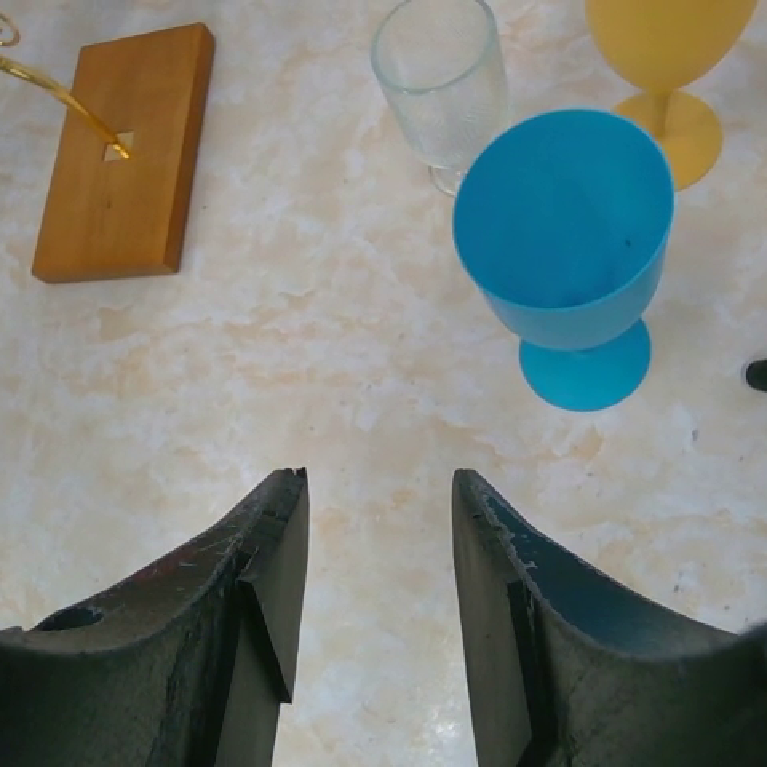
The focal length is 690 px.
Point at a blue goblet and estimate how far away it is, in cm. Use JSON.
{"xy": [564, 203], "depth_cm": 30.5}
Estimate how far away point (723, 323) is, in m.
0.389
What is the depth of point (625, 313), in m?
0.264
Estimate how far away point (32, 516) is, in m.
0.487
